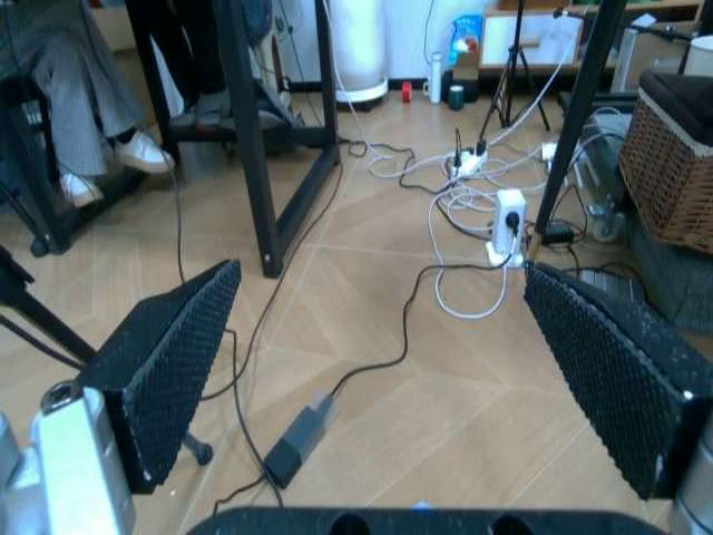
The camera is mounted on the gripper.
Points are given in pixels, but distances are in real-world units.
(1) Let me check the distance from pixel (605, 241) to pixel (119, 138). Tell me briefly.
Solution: About 70.5 inches.
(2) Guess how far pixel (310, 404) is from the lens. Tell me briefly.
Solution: 31.5 inches.
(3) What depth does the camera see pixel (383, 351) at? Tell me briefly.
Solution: Estimated at 34.9 inches.
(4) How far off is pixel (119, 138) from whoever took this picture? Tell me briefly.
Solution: Pixel (119, 138) sits about 56.4 inches away.
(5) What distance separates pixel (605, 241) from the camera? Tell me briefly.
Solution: Roughly 44.4 inches from the viewpoint.
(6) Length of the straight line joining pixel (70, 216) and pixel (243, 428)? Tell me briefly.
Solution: They're about 44.4 inches apart.
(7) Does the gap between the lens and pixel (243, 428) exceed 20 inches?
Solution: Yes.
